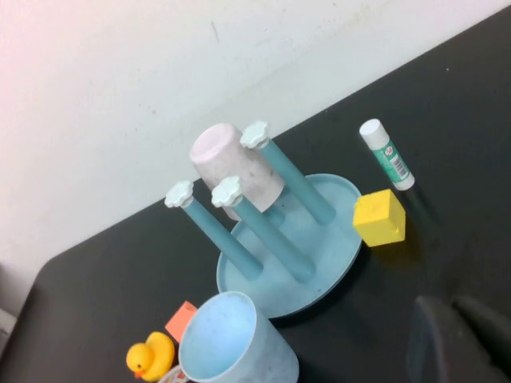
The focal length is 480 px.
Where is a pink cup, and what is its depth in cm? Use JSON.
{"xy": [219, 157], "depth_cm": 42.2}
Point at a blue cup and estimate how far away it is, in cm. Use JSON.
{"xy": [231, 345], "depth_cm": 38.4}
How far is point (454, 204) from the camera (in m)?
0.392
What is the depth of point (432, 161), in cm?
43.6
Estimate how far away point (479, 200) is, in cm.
38.0
